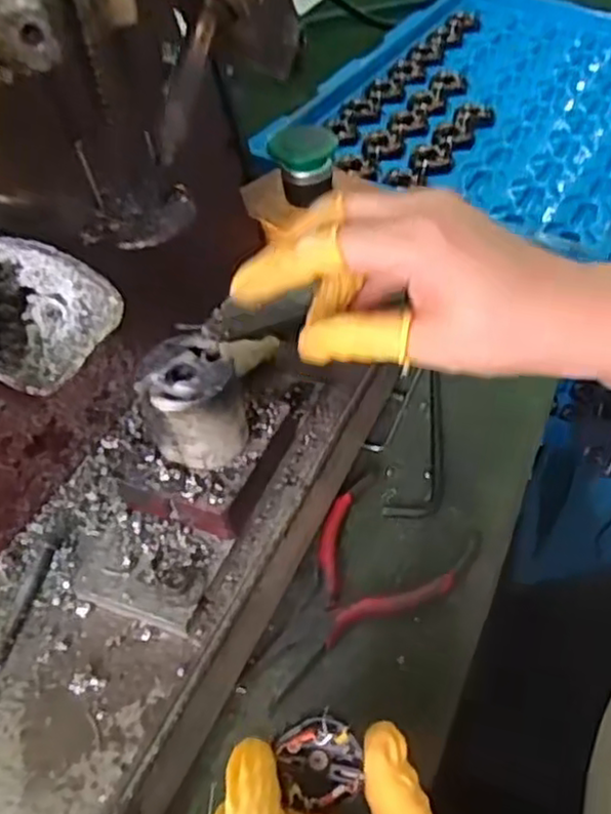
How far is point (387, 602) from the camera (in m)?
0.324
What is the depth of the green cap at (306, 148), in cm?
40.0
